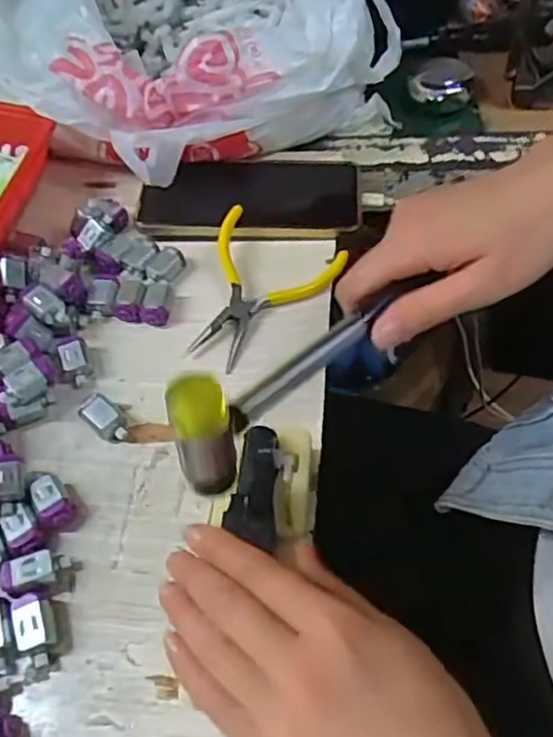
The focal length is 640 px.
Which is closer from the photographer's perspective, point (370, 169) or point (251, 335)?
point (251, 335)

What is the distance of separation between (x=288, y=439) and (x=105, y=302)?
0.174 metres

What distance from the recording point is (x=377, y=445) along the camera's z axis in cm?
64.4

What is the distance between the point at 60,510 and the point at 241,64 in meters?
0.326

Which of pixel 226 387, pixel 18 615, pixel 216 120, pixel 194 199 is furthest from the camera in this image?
pixel 194 199

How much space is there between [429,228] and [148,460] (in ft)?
0.654

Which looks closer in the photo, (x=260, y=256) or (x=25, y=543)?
(x=25, y=543)

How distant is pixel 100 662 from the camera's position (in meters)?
0.308

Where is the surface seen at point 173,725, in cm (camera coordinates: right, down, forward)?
(-4.7, 16.2, 29.1)

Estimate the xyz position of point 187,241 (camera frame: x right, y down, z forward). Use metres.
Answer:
(-0.065, -0.093, 0.469)

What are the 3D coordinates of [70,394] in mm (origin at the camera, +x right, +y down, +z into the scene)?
(-129, 16, 398)

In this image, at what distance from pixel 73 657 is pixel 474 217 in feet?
0.928

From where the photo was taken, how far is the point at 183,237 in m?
0.468

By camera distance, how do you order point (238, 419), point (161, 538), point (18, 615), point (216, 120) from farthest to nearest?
point (216, 120) > point (161, 538) > point (18, 615) > point (238, 419)

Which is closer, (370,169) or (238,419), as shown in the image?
(238,419)

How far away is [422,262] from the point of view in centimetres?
30.7

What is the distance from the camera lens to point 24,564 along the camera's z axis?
1.057ft

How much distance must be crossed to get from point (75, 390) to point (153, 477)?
8.1 cm

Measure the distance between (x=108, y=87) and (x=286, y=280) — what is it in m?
0.189

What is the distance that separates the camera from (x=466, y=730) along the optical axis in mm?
235

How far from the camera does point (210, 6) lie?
0.586 m

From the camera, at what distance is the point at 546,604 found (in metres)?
0.342

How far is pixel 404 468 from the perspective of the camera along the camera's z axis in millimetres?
653
